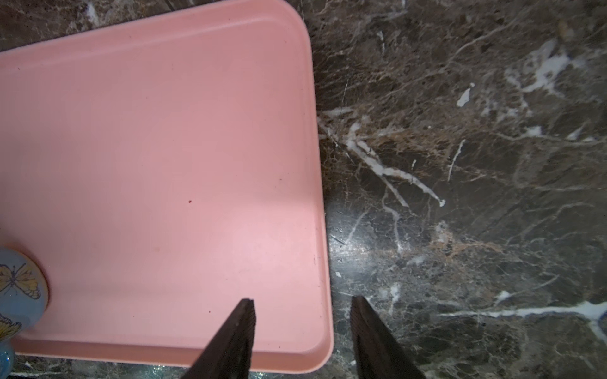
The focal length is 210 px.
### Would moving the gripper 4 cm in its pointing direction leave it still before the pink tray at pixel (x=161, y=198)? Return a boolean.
True

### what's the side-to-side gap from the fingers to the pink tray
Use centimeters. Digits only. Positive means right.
-12.0

